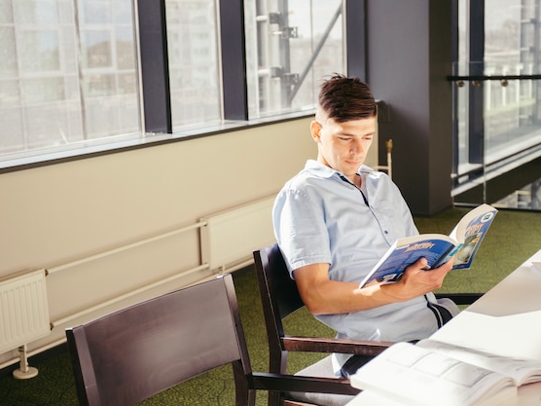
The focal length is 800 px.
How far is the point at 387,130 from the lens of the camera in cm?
630

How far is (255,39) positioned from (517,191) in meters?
2.50

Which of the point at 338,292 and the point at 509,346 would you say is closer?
the point at 509,346

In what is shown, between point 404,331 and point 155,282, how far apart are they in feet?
7.11

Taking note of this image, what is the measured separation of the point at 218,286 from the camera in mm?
1775

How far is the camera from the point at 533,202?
247 inches

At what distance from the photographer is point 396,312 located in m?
2.15

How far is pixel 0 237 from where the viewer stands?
10.8 feet

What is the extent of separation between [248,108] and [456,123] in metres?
2.12

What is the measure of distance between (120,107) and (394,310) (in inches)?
97.1

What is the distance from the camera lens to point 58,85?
12.5ft

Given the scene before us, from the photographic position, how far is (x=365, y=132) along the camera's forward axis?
7.10ft

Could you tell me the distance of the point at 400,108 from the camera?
6.21 metres

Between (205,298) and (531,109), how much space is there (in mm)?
5073

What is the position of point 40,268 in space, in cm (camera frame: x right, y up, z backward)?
(-99, -28, -346)

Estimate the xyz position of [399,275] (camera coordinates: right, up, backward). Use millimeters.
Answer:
(314, -176, -1963)

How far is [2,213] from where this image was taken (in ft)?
10.8

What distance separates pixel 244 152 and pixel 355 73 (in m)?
1.84

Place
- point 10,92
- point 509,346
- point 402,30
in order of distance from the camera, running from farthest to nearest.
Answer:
point 402,30 > point 10,92 > point 509,346

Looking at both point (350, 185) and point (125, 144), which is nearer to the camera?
point (350, 185)

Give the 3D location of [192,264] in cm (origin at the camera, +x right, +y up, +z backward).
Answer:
(-43, -34, -441)

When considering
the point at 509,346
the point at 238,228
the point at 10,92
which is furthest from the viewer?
the point at 238,228

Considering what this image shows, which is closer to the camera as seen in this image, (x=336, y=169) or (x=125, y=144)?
(x=336, y=169)
